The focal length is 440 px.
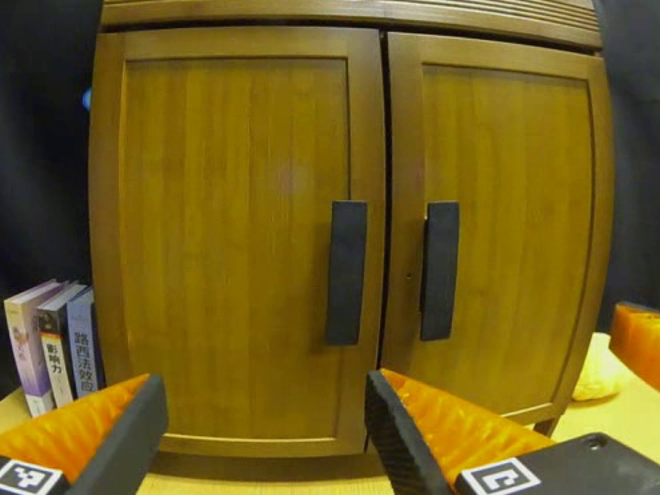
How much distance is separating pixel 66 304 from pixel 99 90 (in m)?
0.348

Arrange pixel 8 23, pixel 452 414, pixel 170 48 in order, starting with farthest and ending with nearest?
pixel 8 23 > pixel 170 48 > pixel 452 414

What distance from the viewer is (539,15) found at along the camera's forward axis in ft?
1.165

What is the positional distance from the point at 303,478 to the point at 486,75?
1.698ft

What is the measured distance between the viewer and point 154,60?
312 millimetres

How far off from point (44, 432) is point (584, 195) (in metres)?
0.484

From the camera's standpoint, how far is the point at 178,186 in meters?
0.341

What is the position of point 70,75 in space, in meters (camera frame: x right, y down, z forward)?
(-0.494, -0.359, 0.640)

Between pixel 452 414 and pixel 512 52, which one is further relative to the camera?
pixel 512 52

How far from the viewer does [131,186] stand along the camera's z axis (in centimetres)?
33.4

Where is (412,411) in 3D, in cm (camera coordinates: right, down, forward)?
(2.8, 6.2, 13.0)

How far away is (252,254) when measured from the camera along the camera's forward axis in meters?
0.364

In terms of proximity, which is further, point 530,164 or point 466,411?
point 530,164

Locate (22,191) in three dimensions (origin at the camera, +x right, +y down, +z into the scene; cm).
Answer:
(-59.4, -10.0, 66.7)

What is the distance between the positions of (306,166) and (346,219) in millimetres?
62

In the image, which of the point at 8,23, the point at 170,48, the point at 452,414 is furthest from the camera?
the point at 8,23

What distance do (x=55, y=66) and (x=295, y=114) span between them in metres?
0.628

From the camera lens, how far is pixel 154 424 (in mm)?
131

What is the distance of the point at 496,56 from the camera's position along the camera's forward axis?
1.159 feet

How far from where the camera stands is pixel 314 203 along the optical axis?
36.1cm

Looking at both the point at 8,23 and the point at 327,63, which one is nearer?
the point at 327,63

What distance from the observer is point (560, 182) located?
1.290 feet

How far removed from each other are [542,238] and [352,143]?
0.226m
